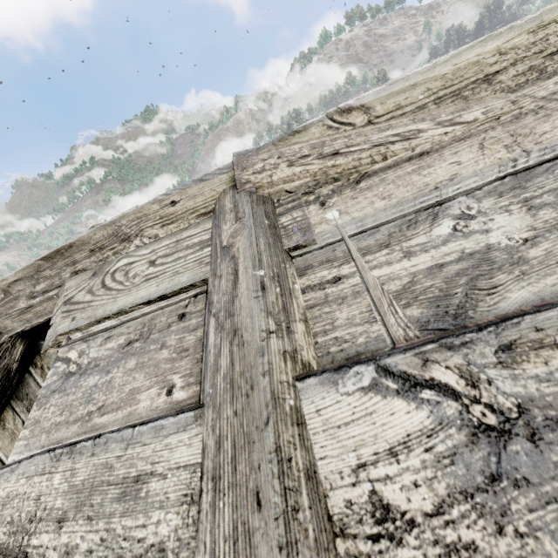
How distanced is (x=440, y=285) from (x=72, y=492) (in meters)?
1.35

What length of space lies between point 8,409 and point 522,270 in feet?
10.6

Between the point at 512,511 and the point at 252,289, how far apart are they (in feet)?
2.71

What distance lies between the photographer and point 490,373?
0.62 m

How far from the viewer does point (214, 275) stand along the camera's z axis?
124cm

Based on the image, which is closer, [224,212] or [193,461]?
[193,461]

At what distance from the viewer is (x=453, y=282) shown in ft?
2.85

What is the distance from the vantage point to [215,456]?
727 mm

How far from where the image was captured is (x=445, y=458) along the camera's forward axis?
570mm

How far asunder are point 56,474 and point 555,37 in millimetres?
2731

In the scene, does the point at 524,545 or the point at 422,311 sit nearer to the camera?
the point at 524,545

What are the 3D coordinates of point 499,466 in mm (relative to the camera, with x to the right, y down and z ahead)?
(418, 356, 529)

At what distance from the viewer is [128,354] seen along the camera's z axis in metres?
1.27

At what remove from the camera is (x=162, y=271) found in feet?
4.99

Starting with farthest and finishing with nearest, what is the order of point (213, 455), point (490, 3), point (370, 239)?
point (490, 3) > point (370, 239) > point (213, 455)

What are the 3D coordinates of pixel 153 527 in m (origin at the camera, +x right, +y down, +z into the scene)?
(-0.33, 0.65, 0.73)

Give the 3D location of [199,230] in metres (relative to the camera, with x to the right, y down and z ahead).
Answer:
(-0.47, -0.28, 1.64)

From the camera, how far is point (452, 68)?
1.35 m

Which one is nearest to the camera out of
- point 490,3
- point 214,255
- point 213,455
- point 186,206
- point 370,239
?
point 213,455

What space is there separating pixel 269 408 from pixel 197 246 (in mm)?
1048

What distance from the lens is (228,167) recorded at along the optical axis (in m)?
1.63

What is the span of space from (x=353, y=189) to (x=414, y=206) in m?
0.32

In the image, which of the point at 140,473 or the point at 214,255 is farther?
the point at 214,255
